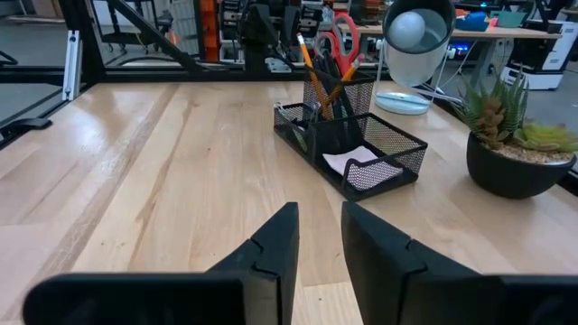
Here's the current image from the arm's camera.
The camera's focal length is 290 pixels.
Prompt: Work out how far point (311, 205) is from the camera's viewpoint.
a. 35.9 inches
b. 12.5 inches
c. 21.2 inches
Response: b

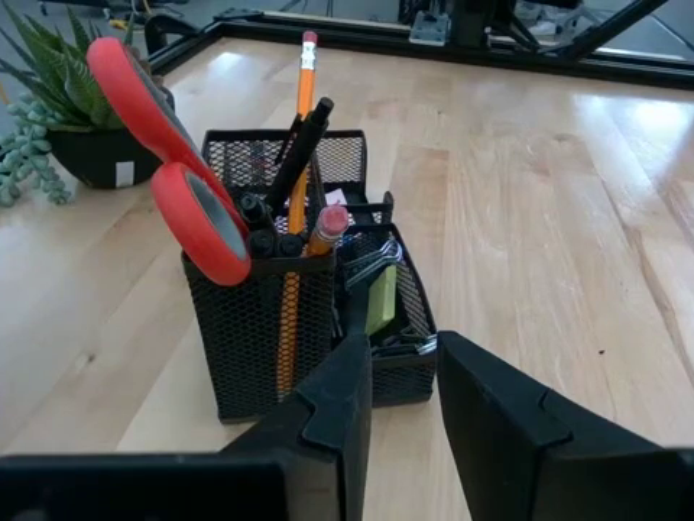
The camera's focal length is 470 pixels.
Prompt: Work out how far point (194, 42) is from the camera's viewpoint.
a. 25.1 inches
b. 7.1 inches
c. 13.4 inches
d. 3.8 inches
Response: a

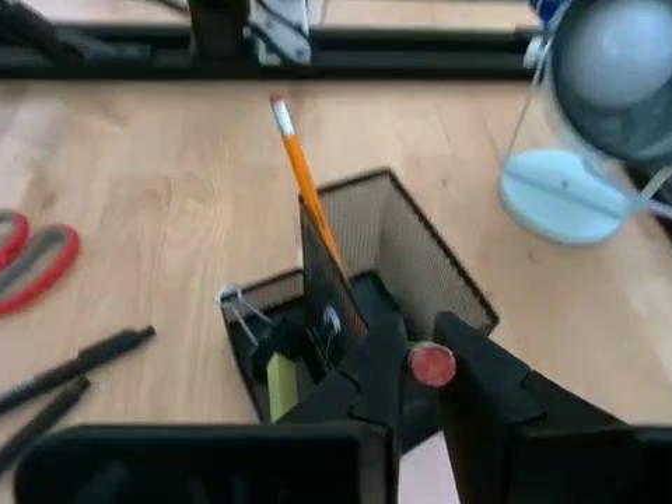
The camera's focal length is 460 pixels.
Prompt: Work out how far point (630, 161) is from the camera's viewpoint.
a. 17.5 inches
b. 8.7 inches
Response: b

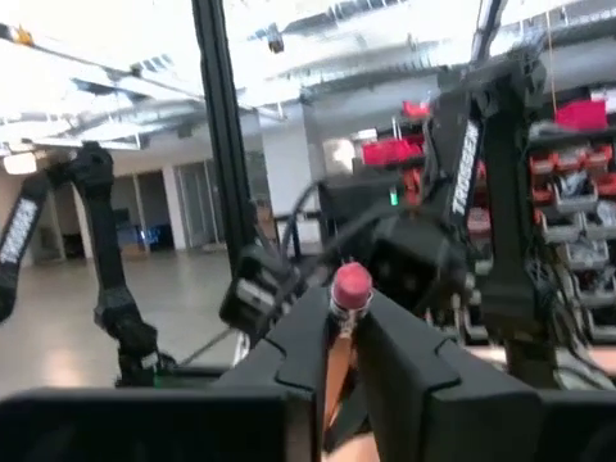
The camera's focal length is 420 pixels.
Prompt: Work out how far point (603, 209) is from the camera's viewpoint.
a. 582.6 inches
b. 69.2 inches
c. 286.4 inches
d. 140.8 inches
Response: b

